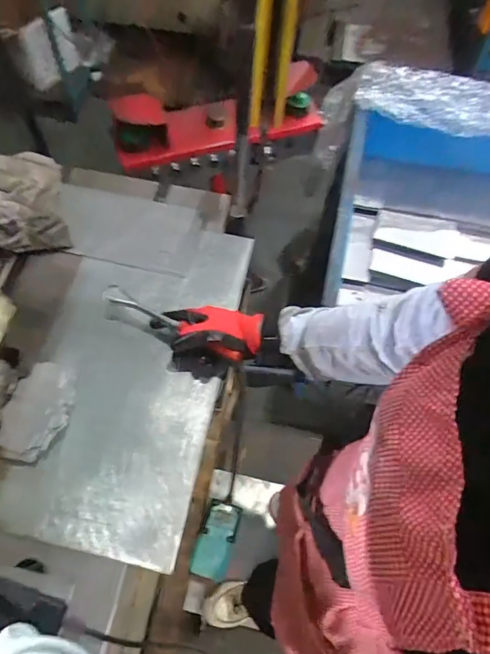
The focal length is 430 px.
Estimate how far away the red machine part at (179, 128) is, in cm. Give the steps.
Opposite edges: (113, 131), (235, 115)
Real span ≈ 31.9 cm
Span in pixels = √((235 - 113)² + (131 - 115)²) = 123 px
Depth = focal length · real span / span in pixels = 430 · 31.9 / 123 = 111.5 cm
